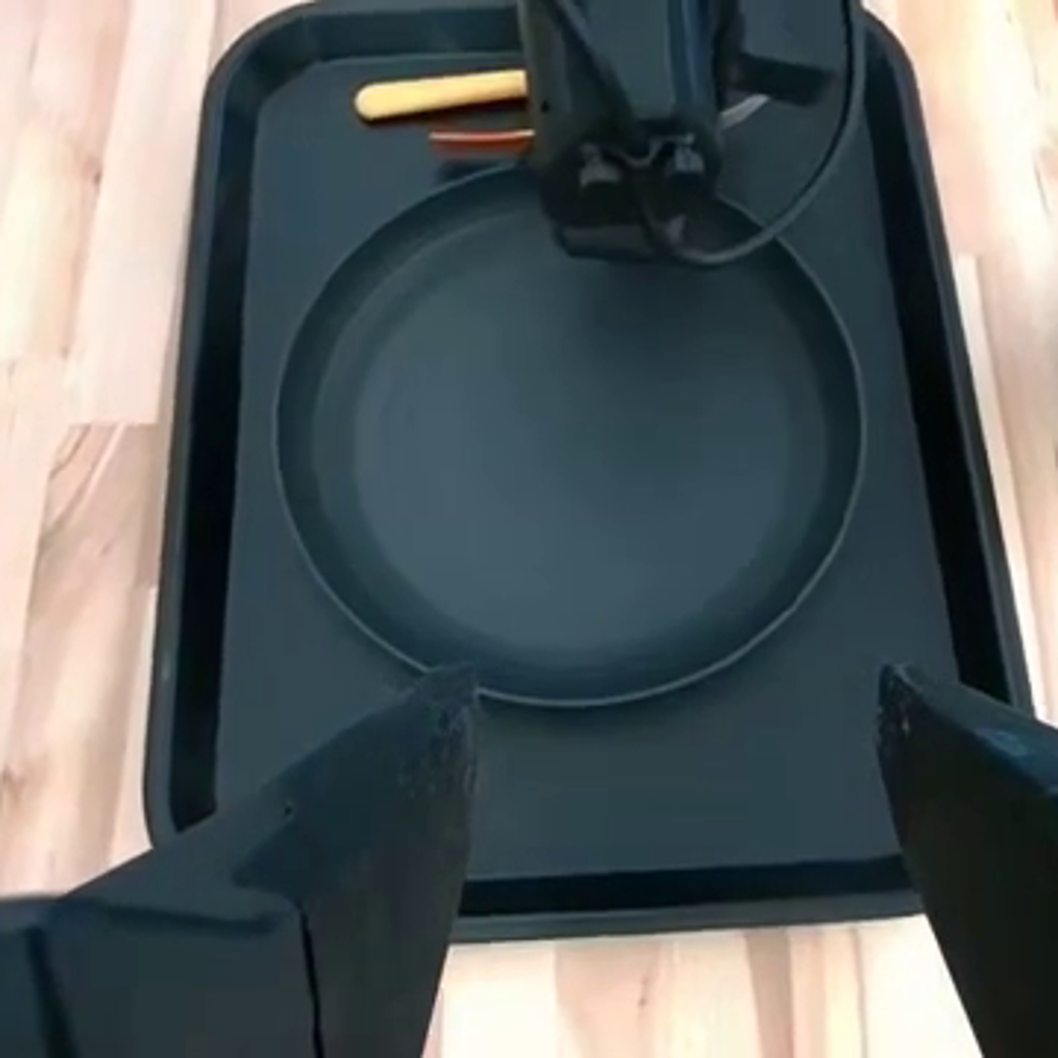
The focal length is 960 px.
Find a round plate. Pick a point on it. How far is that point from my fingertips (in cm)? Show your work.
Where the fingertips would meet: pixel (692, 700), depth ≈ 10.9 cm
Round plate: pixel (571, 427), depth ≈ 43.3 cm
Ahead = object depth - fingertip depth = 43.3 - 10.9 = 32.4 cm
Right of the fingertips ≈ -2.3 cm
Down from the fingertips ≈ -6.8 cm
Total distance = √(ahead² + right² + down²) = √(32.4² + (-2.3)² + (-6.8)²) = 33.2 cm
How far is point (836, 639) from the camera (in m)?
0.414
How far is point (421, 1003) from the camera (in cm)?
8.3
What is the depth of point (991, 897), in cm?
8.2
